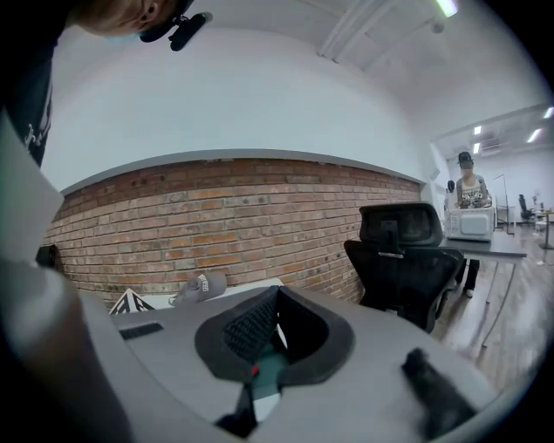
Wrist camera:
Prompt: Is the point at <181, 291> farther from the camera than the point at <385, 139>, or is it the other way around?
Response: the point at <385, 139>

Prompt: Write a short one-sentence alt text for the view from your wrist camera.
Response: A wide-angle view over a grey table shows a brick wall, an office chair and a person standing at another table in the background.

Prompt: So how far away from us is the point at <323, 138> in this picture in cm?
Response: 70.7 centimeters

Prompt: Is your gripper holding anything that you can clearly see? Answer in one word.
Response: No

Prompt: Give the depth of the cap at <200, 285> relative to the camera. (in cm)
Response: 48.7 centimeters

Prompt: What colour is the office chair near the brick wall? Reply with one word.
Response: Black

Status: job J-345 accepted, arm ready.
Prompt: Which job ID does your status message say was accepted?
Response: J-345

